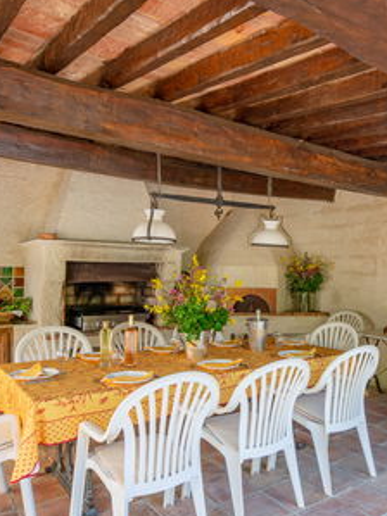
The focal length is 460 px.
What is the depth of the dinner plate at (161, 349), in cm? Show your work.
Edges: (147, 351), (177, 348)
Actual size: about 21.3 cm
Size in the image = sqrt((177 - 147)^2 + (351 - 348)^2) = 30 px
Distance from the camera = focal length * actual size / size in the image = 460 * 21.3 / 30 = 326.6 cm
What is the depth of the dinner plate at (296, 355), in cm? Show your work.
Edges: (277, 353), (314, 354)
Actual size: about 25.3 cm
Size in the image = sqrt((314 - 277)^2 + (354 - 353)^2) = 37 px
Distance from the camera = focal length * actual size / size in the image = 460 * 25.3 / 37 = 314.5 cm
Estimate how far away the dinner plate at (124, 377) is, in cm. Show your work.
Edges: (102, 378), (154, 377)
Actual size: about 27.9 cm
Size in the image = sqrt((154 - 102)^2 + (378 - 377)^2) = 52 px
Distance from the camera = focal length * actual size / size in the image = 460 * 27.9 / 52 = 246.8 cm
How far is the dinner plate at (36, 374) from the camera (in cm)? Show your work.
Edges: (11, 375), (60, 371)
Actual size: about 25.9 cm
Size in the image = sqrt((60 - 11)^2 + (375 - 371)^2) = 49 px
Distance from the camera = focal length * actual size / size in the image = 460 * 25.9 / 49 = 243.1 cm
